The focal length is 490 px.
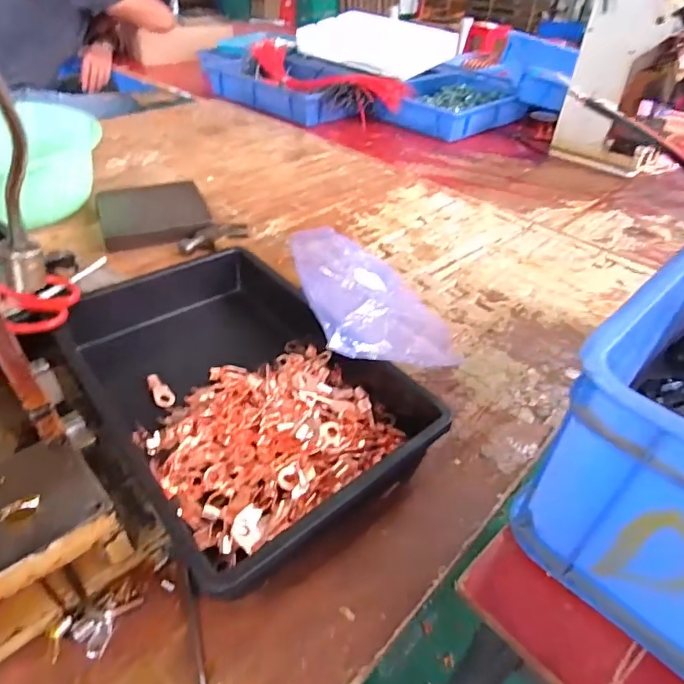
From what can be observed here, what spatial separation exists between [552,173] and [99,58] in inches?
59.06

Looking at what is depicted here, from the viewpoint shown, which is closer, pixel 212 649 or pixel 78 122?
pixel 212 649

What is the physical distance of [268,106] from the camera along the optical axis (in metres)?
1.265

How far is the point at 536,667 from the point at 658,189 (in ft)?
3.617

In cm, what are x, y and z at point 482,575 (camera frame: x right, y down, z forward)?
(11.4, 19.0, 39.4)

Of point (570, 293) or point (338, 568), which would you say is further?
point (570, 293)

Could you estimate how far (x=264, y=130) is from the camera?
3.805 feet

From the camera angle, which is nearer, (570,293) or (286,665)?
(286,665)

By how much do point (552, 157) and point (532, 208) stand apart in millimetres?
374

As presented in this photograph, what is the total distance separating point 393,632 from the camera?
1.143 feet

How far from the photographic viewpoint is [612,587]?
364mm

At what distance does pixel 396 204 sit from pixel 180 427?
24.07 inches

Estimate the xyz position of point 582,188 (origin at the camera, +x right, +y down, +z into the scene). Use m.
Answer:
(0.548, -0.349, 1.107)

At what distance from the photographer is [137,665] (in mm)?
326

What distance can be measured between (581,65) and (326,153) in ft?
2.067

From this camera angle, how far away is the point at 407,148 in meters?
1.168

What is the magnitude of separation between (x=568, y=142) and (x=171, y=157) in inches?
37.19

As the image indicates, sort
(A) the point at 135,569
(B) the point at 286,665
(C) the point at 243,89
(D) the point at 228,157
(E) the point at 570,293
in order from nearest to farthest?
(B) the point at 286,665, (A) the point at 135,569, (E) the point at 570,293, (D) the point at 228,157, (C) the point at 243,89

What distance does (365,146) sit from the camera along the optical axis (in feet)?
3.915

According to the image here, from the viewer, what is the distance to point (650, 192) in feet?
3.554

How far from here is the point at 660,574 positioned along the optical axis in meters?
0.332

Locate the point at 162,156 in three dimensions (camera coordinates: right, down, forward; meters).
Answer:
(-0.372, -0.383, 1.003)

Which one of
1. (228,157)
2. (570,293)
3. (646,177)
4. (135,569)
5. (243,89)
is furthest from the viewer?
(243,89)
